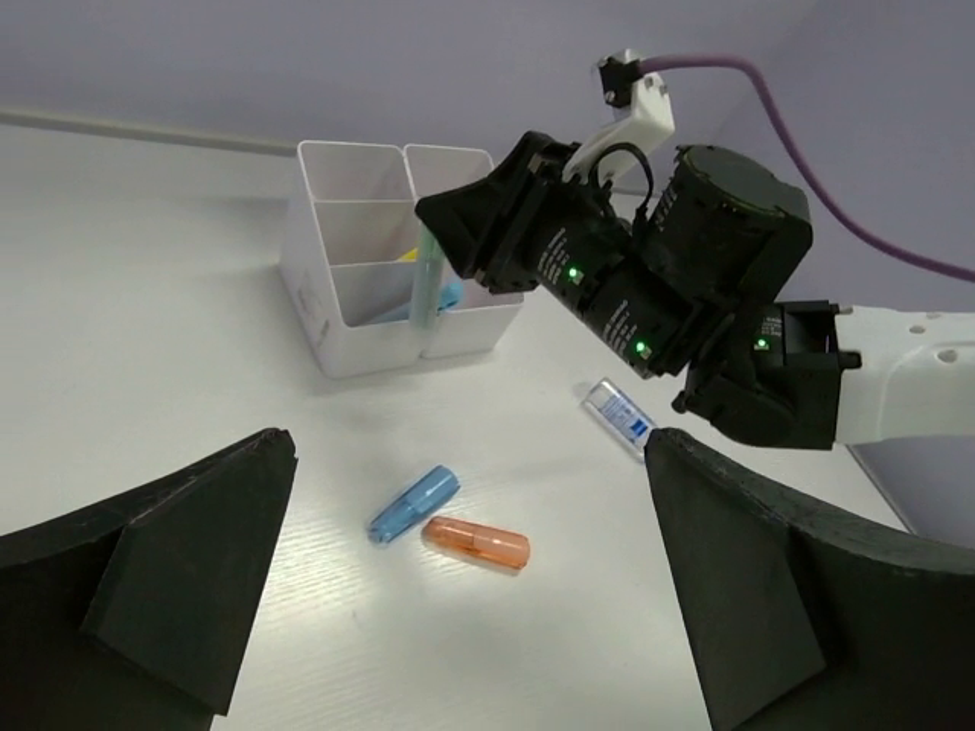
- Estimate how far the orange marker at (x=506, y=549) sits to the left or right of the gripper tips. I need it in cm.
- Best guess: 1.8cm to the right.
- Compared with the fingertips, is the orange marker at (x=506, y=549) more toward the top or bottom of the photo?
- The orange marker at (x=506, y=549) is nearer the bottom of the photo than the fingertips.
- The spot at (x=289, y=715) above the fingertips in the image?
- No.
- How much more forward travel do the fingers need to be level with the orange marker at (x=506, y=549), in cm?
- The orange marker at (x=506, y=549): 10.6cm.
